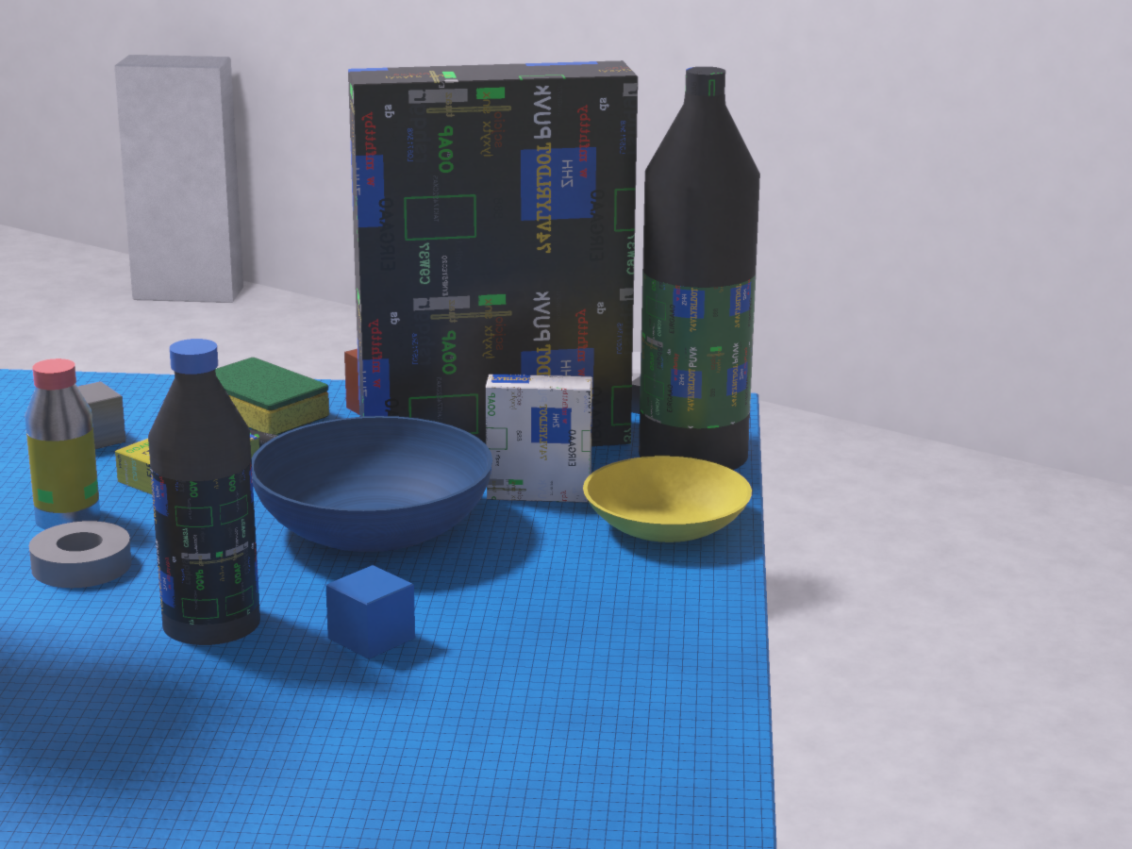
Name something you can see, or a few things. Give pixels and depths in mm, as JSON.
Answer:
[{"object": "box", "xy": [493, 235], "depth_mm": 1564}]

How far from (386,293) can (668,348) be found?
0.22m

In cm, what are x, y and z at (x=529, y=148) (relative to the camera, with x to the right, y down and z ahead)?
(-2.8, -21.0, 154.3)

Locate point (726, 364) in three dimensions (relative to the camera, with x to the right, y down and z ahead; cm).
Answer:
(12.4, -4.6, 156.2)

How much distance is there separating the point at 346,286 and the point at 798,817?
2282mm

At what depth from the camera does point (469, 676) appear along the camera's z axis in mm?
1291

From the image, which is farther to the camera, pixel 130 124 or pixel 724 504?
pixel 130 124

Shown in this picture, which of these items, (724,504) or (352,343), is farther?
(352,343)

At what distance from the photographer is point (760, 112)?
3.93 meters

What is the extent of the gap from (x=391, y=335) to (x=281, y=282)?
3255 millimetres

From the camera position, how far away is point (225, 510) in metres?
1.30

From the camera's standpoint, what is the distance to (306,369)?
428.9 centimetres

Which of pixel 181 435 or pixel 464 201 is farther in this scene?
pixel 464 201

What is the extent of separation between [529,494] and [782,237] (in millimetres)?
2524

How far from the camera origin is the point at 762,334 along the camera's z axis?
4085 mm

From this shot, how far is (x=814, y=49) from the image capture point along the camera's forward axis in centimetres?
382.4

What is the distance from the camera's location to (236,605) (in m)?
1.33

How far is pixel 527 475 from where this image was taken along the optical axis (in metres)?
1.54
